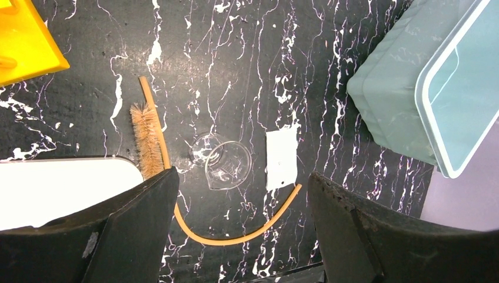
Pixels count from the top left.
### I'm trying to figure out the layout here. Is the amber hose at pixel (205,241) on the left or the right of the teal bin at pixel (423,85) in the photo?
left

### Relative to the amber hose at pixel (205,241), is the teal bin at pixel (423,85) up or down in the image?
up

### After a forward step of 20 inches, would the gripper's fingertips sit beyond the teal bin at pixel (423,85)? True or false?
true

